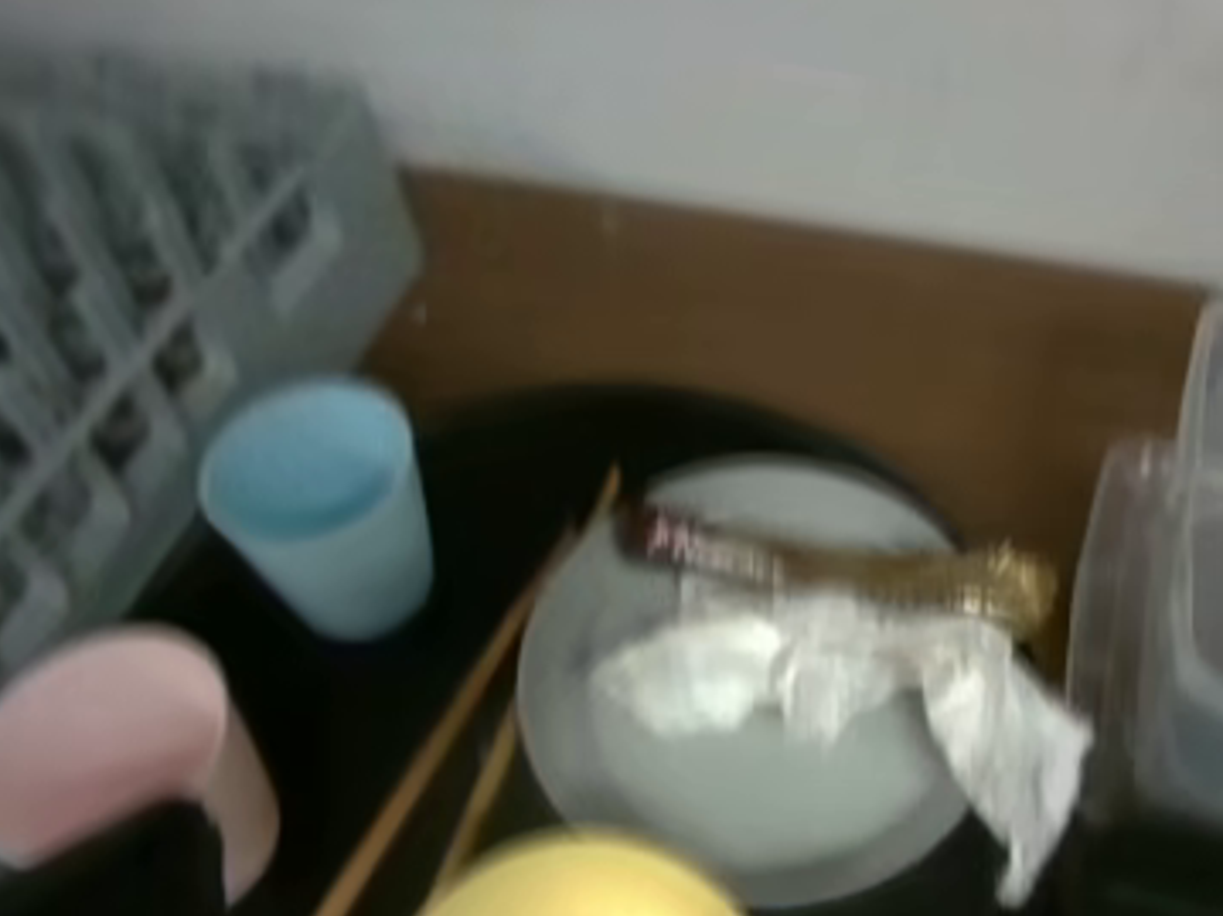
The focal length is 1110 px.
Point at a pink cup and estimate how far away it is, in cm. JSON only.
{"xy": [114, 737], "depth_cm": 36.1}
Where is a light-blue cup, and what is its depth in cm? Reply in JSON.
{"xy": [311, 475], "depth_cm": 44.2}
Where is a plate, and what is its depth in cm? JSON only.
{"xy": [802, 815], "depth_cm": 40.6}
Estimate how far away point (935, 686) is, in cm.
39.7
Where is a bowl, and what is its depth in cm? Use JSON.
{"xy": [574, 880], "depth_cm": 35.9}
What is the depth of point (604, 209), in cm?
64.3
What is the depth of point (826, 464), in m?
0.493
